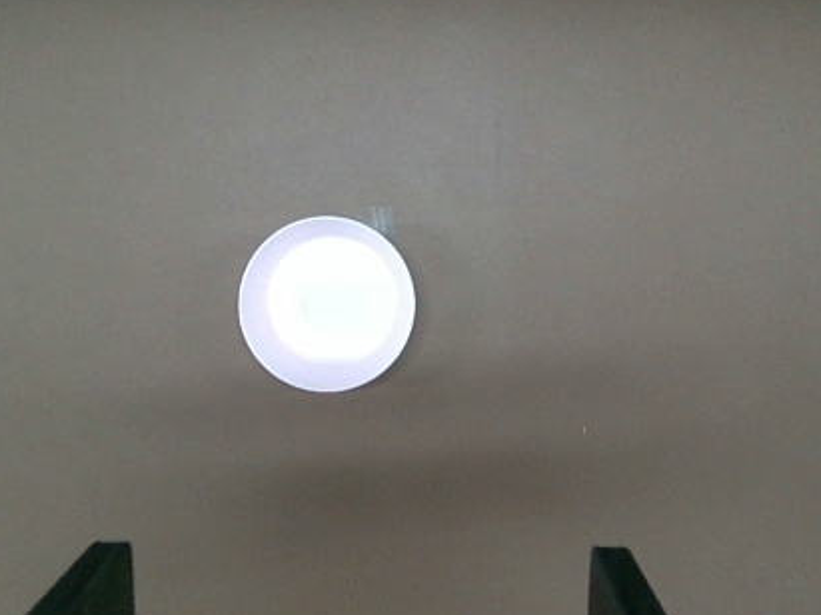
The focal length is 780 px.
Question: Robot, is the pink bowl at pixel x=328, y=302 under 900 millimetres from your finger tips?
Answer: yes

